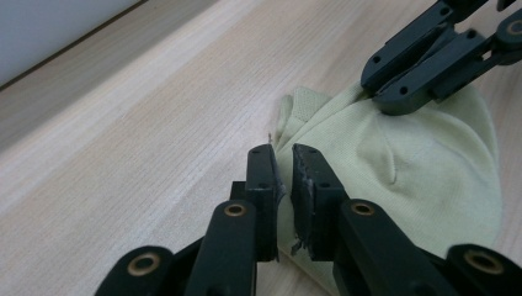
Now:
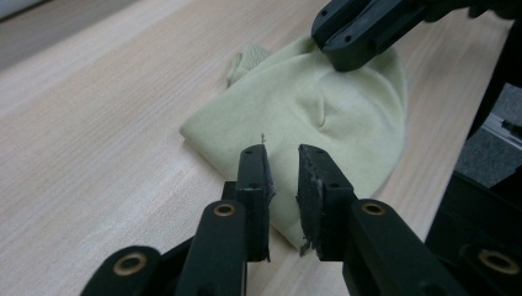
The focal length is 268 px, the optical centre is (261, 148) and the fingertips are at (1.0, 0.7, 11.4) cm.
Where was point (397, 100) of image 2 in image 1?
[483, 147]
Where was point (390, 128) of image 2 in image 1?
[482, 183]
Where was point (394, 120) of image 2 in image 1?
[484, 171]
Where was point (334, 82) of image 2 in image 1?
[402, 131]
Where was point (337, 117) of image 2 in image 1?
[413, 173]
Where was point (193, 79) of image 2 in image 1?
[237, 127]
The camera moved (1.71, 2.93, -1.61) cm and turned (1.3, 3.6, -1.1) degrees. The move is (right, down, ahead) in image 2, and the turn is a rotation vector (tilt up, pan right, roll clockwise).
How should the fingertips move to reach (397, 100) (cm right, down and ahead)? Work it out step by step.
In image 1: (483, 147)
Lens distortion: small
Corrected for the turn = (483, 147) rotated by (-1.3, -3.6, 1.1) degrees = (456, 157)
Parallax in x = 456 − 397 = 59 px
Pixels from centre = 456 − 261 = 195 px
Depth = (focal length × move right − pixels from centre × move ahead) ÷ parallax = (268 × 1.71 − 195 × (-1.61)) ÷ 59 = (458.28 − (-313.95)) ÷ 59 = 772.23 ÷ 59 = 13.1 cm
Right of the camera = (x − centre x) × depth ÷ focal length = (397 − 261) × 13.1 ÷ 268 = 6.6 cm
Down from the camera = (y − centre y) × depth ÷ focal length = (100 − 148) × 13.1 ÷ 268 = -2.3 cm
From the fingertips = (right, down, depth) − fingertips = (6.6, -2.3, 13.1) − (1.0, 0.7, 11.4) = (5.6, -3.0, 1.7) cm
Between the fingers? no
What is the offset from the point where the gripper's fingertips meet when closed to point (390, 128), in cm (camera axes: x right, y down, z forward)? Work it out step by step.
In image 1: (482, 183)
Lens distortion: small
Corrected for the turn = (482, 183) rotated by (-1.3, -3.6, 1.1) degrees = (455, 191)
Parallax in x = 455 − 390 = 65 px
Pixels from centre = 455 − 261 = 194 px
Depth = (focal length × move right − pixels from centre × move ahead) ÷ parallax = (268 × 1.71 − 194 × (-1.61)) ÷ 65 = (458.28 − (-312.34)) ÷ 65 = 770.62 ÷ 65 = 11.9 cm
Right of the camera = (x − centre x) × depth ÷ focal length = (390 − 261) × 11.9 ÷ 268 = 5.7 cm
Down from the camera = (y − centre y) × depth ÷ focal length = (128 − 148) × 11.9 ÷ 268 = -0.9 cm
From the fingertips = (right, down, depth) − fingertips = (5.7, -0.9, 11.9) − (1.0, 0.7, 11.4) = (4.7, -1.6, 0.5) cm
Between the fingers? maybe
